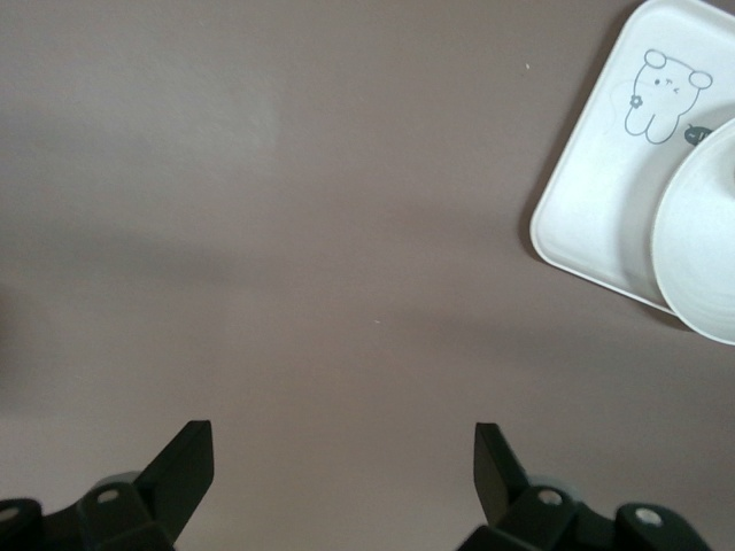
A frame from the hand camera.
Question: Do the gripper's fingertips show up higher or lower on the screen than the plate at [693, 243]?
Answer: lower

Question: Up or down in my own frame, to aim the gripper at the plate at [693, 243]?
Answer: up

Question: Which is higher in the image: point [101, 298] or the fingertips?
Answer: point [101, 298]

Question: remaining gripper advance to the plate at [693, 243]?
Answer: ~8.9 in

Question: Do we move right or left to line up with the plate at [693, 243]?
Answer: right

